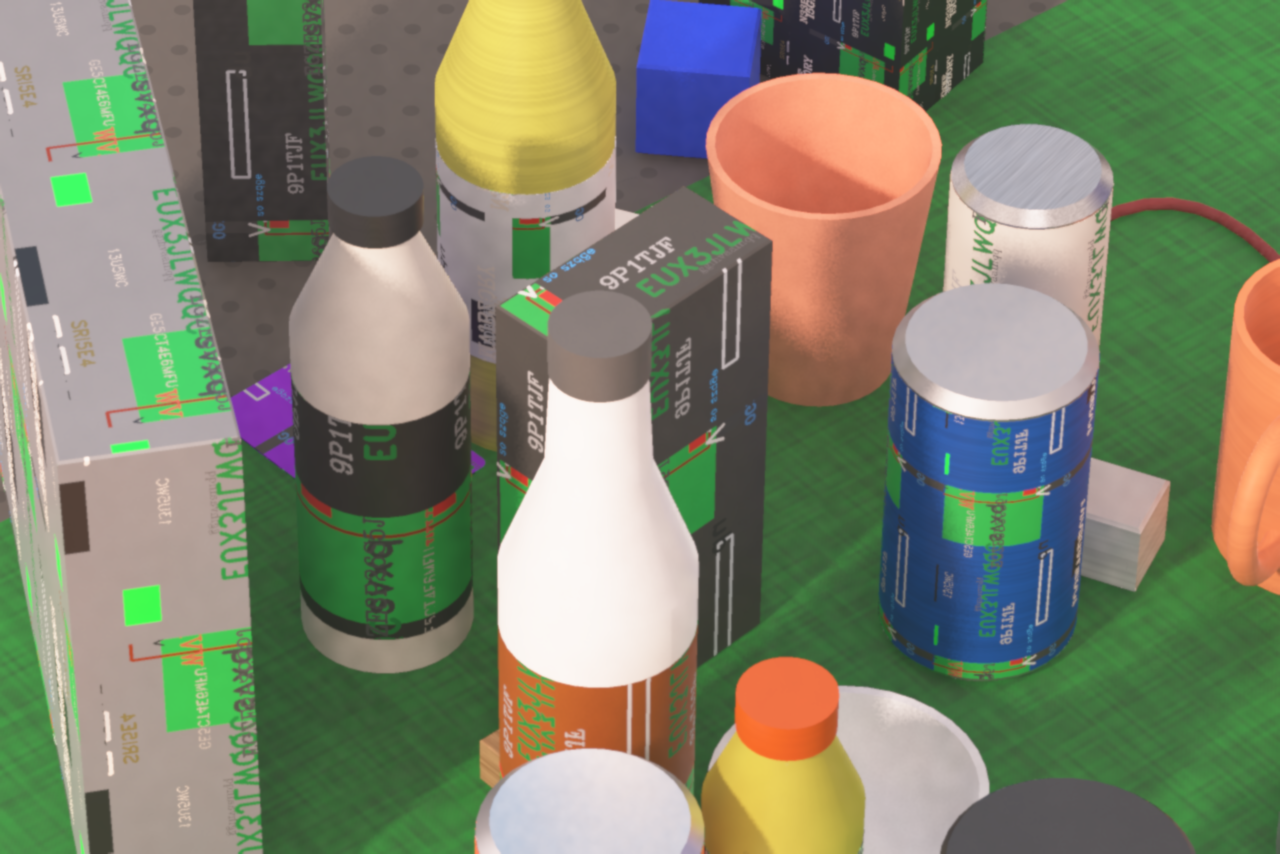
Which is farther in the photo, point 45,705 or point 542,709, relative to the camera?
point 45,705

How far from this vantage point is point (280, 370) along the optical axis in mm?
1871

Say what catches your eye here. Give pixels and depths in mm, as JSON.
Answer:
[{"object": "cup", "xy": [829, 221], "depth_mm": 1791}, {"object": "bottle", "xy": [382, 432], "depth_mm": 1689}]

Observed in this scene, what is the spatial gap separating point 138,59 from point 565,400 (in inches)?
8.41

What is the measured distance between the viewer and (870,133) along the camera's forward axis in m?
1.854

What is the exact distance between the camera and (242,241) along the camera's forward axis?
191.3 cm

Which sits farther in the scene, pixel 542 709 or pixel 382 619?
pixel 382 619

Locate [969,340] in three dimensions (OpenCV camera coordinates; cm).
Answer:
(10.5, -2.7, 170.0)

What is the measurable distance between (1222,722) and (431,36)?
456mm

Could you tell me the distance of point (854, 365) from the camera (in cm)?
184.9

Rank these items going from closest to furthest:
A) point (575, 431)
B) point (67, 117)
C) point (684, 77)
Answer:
point (575, 431), point (67, 117), point (684, 77)

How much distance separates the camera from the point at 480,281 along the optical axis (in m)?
1.794

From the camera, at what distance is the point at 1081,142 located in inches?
69.18

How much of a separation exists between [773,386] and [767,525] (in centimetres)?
6.6

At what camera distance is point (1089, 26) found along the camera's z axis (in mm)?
2027

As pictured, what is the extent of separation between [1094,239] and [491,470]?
0.758ft

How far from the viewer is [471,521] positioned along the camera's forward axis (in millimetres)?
1748

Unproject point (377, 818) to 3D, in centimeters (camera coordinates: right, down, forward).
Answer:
(-8.4, 12.5, 170.8)
